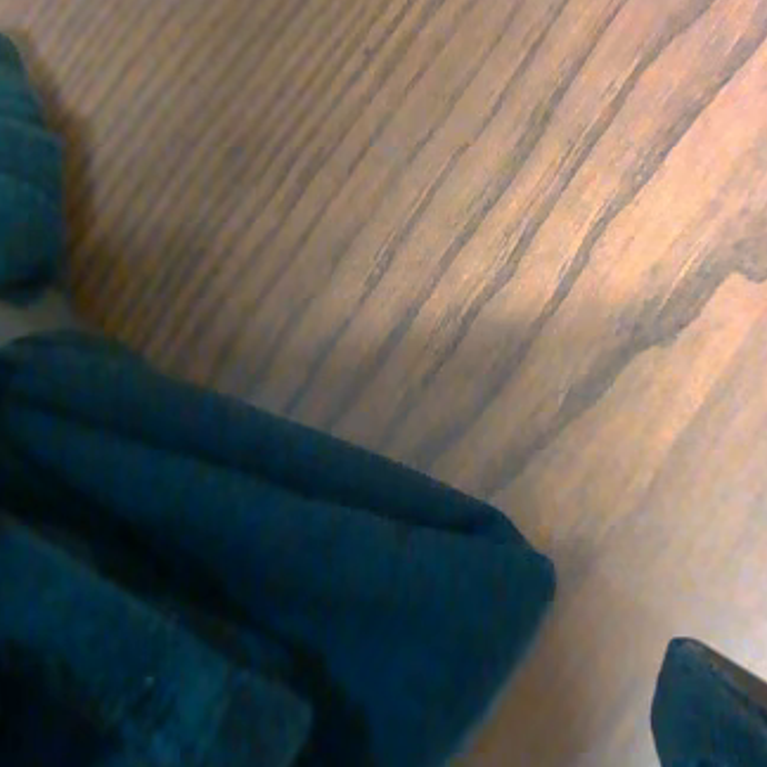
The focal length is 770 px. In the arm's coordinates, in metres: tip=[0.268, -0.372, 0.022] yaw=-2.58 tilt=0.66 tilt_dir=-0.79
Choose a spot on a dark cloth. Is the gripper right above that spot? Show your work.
Dark cloth: pixel (254, 607)
Spot straight below the gripper: (335, 689)
Offset right in the image ≈ -0.011 m
Offset up in the image ≈ 0.011 m
Image right, in the arm's axes = (cos(yaw), sin(yaw)) = (cos(-2.58), sin(-2.58)) = (-0.846, -0.533)
Image up, in the arm's axes = (-sin(yaw), cos(yaw)) = (0.533, -0.846)
Move = offset right * image right + offset up * image up = -0.011 * (-0.846, -0.533) + 0.011 * (0.533, -0.846) = (0.015, -0.003) m
Goal = tip + move = (0.268, -0.372) + (0.015, -0.003) = (0.283, -0.375) m
Length of the move = sqrt(0.015^2 + (-0.003)^2) = 0.015 m
Lined up (within 0.02 m)? 0.015 < 0.02, so yes
